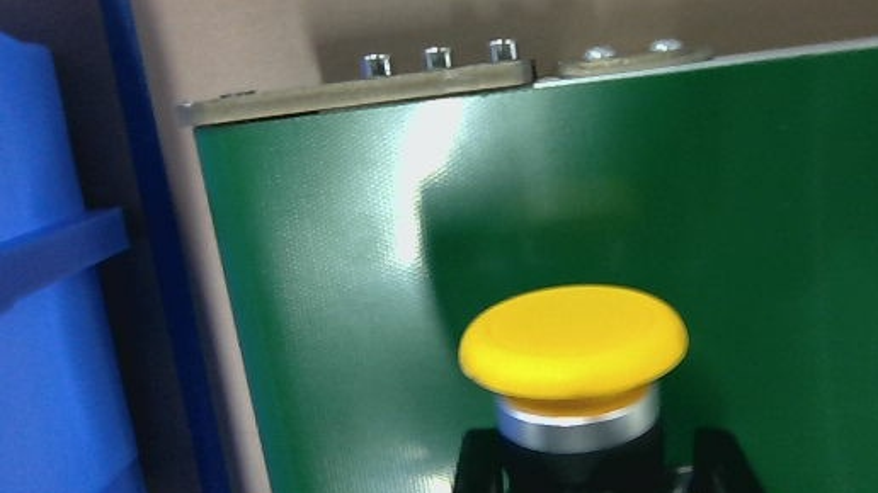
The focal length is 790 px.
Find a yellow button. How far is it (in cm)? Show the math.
Position in the image: (584, 345)
Edge pixels: (460, 350), (686, 350)
Apparent span = 686 - 460 = 226 px
Actual span: about 4.1 cm
Depth = focal length * actual span / apparent span = 790 * 4.1 / 226 = 14.3 cm
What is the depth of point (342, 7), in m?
0.238
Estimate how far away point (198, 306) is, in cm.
25.8
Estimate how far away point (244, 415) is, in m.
0.265
